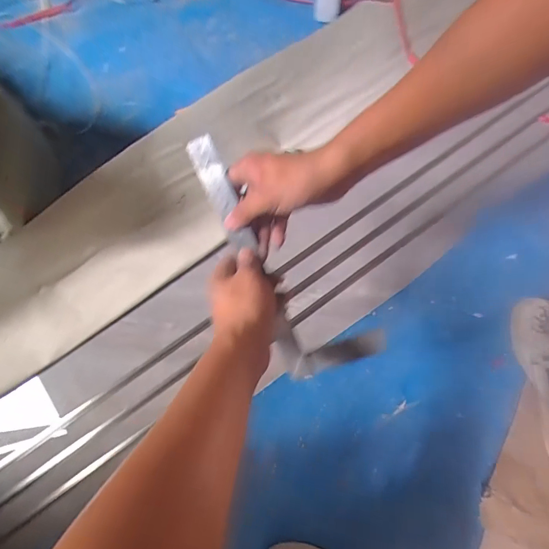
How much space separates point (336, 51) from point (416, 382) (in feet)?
2.066

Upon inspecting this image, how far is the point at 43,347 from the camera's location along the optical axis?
626 millimetres

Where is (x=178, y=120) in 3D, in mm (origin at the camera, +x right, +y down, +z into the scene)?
(-163, -260, 618)

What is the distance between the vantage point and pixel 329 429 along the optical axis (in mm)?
599

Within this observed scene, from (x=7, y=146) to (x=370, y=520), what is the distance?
32.19 inches

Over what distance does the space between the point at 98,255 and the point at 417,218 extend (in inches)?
22.88

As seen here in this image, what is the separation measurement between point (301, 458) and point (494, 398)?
1.108 ft

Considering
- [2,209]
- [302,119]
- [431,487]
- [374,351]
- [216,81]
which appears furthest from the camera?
[216,81]

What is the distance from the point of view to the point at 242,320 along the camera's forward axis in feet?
1.050

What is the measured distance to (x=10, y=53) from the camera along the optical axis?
750mm

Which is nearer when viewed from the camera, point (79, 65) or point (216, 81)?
point (79, 65)

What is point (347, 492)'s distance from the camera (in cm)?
58.7

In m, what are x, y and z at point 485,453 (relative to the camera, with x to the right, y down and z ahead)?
(0.348, 0.295, 0.603)

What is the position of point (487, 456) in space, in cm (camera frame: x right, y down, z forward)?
(35.0, 29.9, 60.2)

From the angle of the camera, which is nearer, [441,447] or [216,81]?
[441,447]

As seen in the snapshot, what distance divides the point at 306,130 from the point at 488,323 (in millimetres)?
493

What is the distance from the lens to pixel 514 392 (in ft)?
2.016

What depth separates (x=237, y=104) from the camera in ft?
2.170

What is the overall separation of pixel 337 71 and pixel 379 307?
1.510ft

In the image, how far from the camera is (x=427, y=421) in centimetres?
60.7

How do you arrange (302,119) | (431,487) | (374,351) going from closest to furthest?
(374,351)
(431,487)
(302,119)

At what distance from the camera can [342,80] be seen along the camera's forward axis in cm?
70.9

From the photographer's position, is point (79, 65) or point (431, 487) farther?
point (79, 65)
